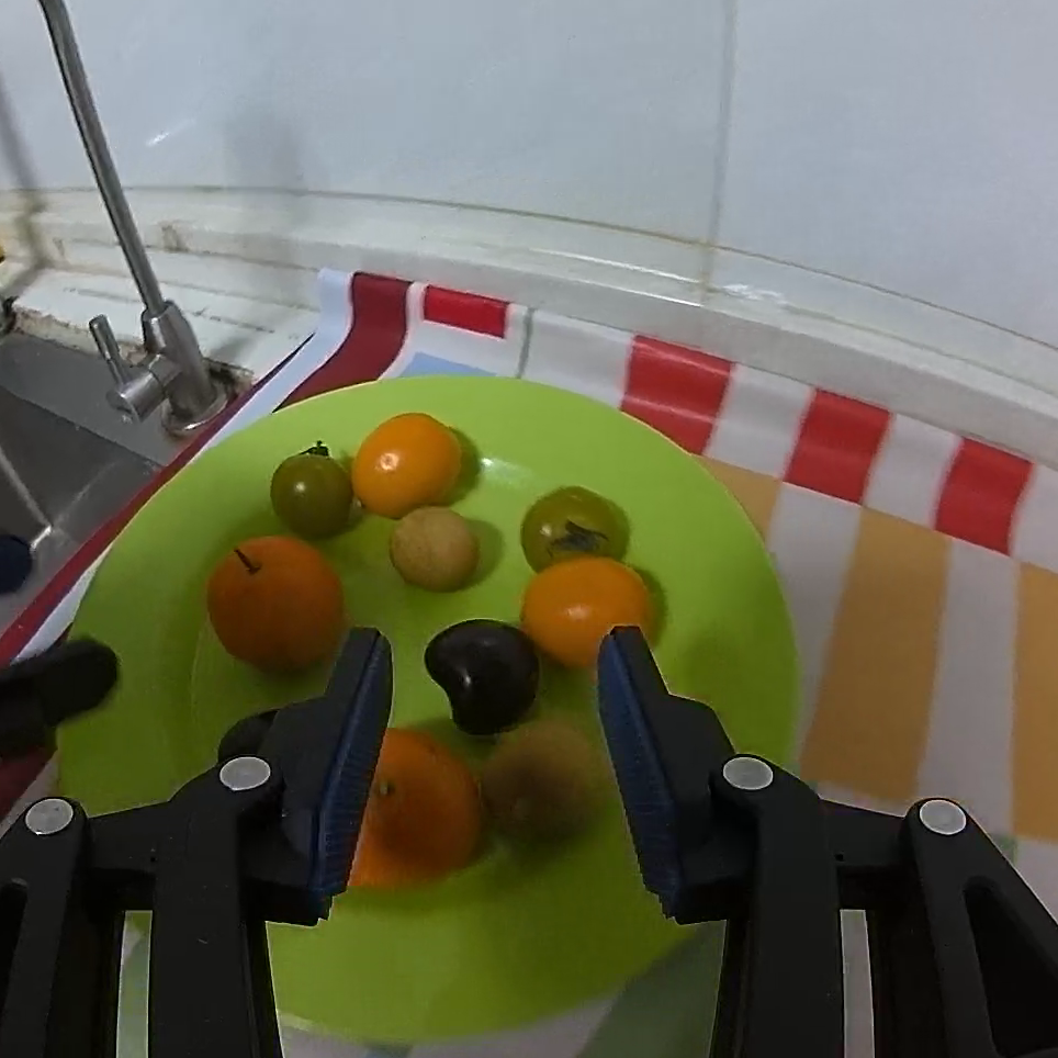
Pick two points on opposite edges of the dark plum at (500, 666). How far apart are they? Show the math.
Actual size ~ 2.6 cm
Edge pixels: (447, 695), (536, 647)
Apparent size = sqrt((536 - 447)**2 + (695 - 647)**2) = 101 px
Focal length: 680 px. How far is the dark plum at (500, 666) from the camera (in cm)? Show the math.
Distance = focal length * actual size / apparent size = 680 * 2.6 / 101 = 17.5 cm
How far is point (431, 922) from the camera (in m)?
0.133
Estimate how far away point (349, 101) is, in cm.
26.5
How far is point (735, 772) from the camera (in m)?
0.076
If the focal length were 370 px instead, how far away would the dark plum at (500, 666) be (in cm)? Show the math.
Distance = focal length * actual size / apparent size = 370 * 2.6 / 101 = 9.5 cm
